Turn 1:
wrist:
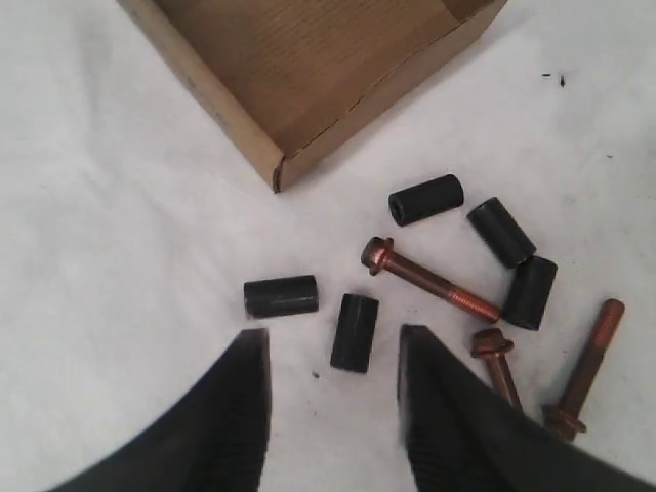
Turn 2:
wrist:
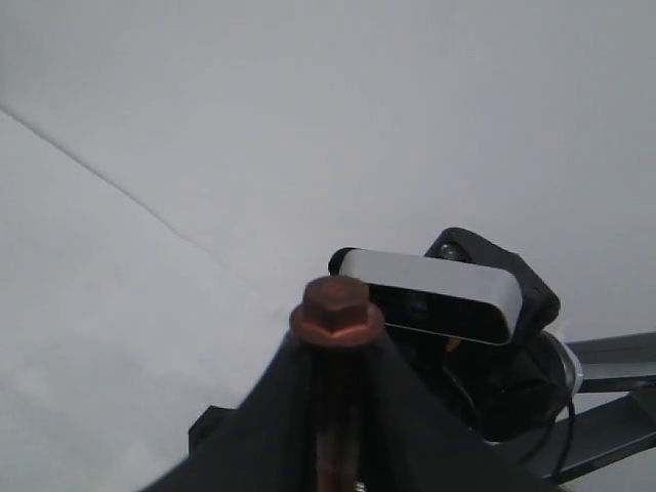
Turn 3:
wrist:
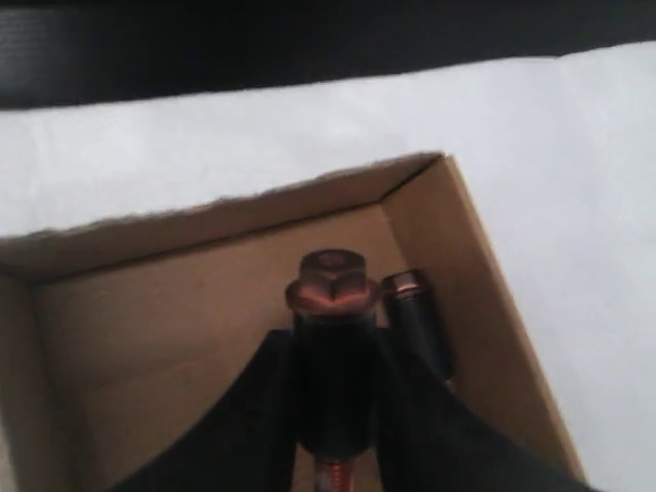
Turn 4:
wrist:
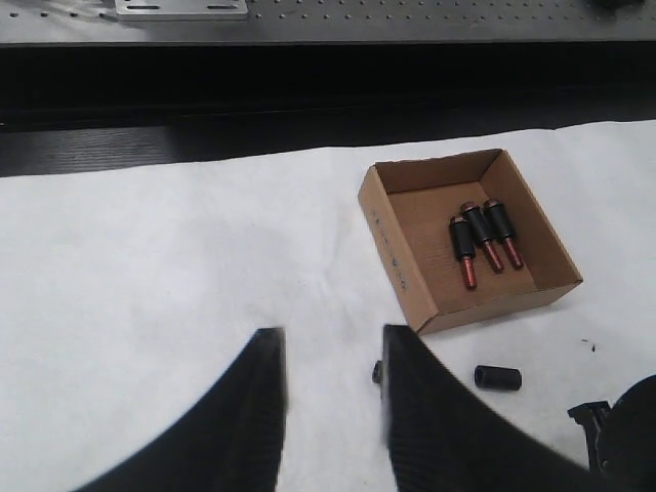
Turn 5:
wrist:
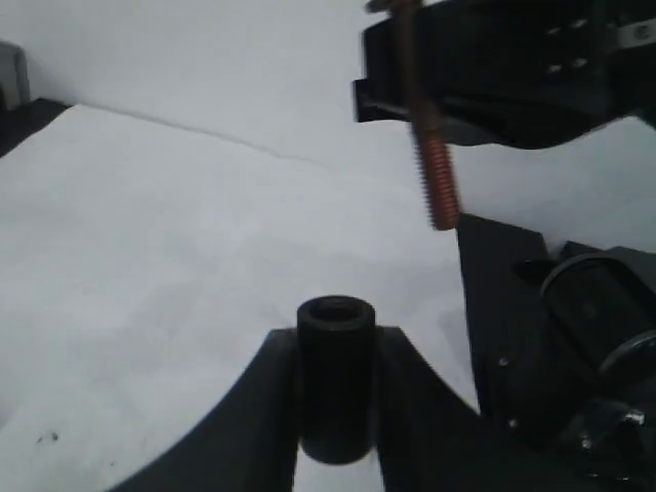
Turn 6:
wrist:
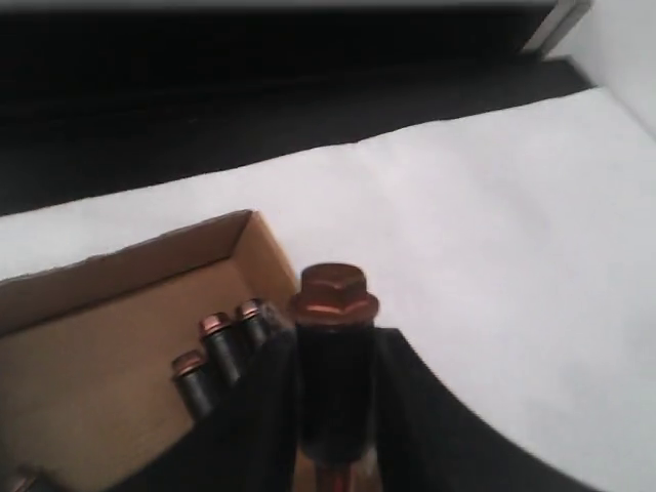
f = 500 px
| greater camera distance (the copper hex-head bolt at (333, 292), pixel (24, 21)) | Pixel (24, 21). |
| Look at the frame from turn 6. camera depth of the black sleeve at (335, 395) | 10.2 centimeters. |
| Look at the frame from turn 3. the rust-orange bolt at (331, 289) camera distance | 9.8 centimeters. |
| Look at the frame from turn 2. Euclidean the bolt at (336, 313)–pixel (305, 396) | 1.8 centimeters. |
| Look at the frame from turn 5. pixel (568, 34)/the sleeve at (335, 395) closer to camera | The sleeve at (335, 395). |
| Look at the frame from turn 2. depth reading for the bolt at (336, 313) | 9.9 centimeters. |
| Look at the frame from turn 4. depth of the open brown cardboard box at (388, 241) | 45.0 centimeters. |
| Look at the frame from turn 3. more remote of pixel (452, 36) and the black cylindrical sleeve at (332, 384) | Pixel (452, 36). |
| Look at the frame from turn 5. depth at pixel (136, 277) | 54.4 centimeters. |
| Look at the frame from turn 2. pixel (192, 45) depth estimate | 63.5 centimeters. |
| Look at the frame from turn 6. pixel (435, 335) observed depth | 26.5 centimeters. |
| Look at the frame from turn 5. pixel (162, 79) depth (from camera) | 72.1 centimeters. |
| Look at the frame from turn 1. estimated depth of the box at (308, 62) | 26.3 centimeters. |
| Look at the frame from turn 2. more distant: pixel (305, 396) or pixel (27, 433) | Pixel (27, 433). |
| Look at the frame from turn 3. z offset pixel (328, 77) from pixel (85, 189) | 5.9 centimeters. |
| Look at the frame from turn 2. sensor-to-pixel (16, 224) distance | 54.9 centimeters. |
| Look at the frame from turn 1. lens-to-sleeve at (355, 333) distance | 23.4 centimeters. |
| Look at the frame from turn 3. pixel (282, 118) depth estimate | 23.4 centimeters. |
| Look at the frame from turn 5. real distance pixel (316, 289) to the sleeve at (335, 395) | 47.8 centimeters. |
